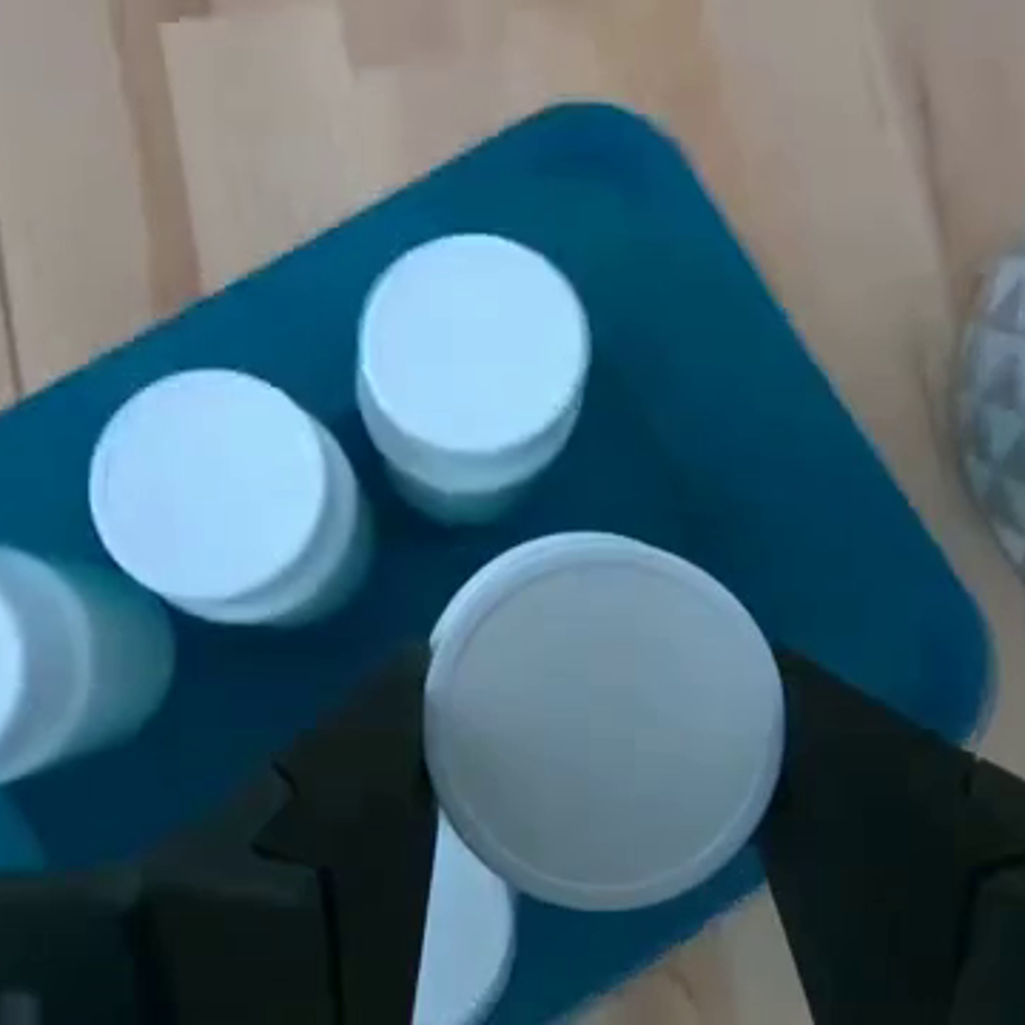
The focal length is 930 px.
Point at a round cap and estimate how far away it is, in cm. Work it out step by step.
Pixel: (602, 738)
Opposite edges: (603, 536), (603, 909)
Span in the image = 909 − 536 = 373 px
True span ≈ 3.6 cm
Distance = focal length × true span ÷ span in the image = 930 × 3.6 ÷ 373 = 9.0 cm
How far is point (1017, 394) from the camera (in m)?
0.19
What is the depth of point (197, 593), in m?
0.14
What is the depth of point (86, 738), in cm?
17.1
